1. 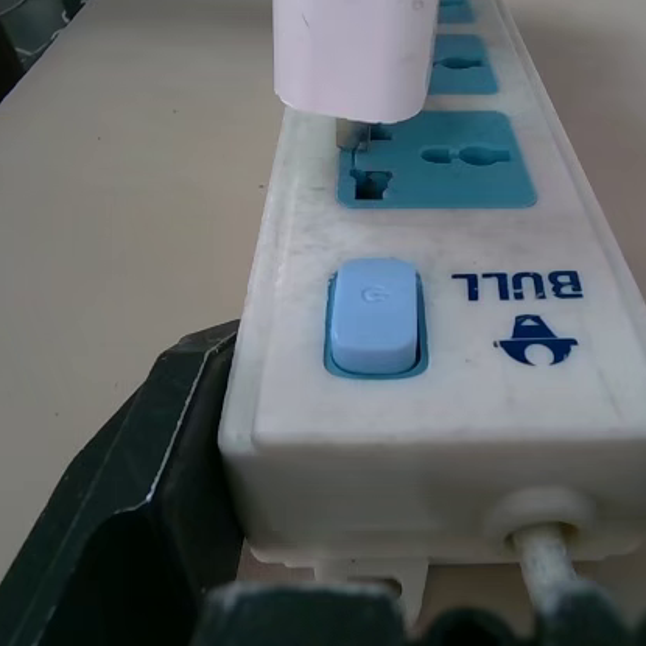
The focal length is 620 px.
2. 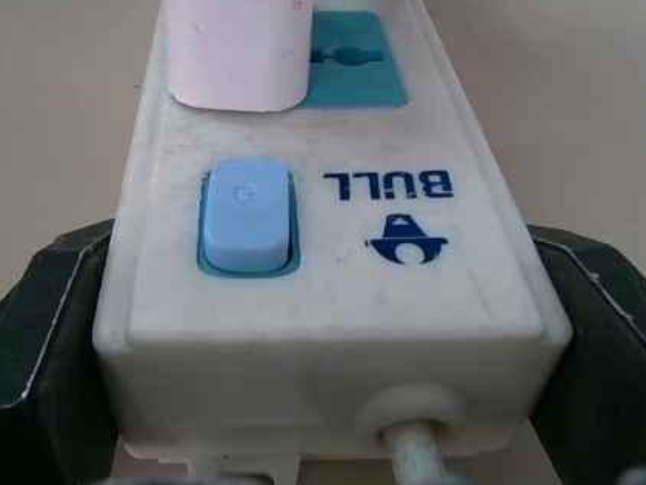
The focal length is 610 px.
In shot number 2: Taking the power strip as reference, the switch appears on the left side in the photo.
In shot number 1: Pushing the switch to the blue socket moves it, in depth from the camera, farther
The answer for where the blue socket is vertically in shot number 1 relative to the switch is up.
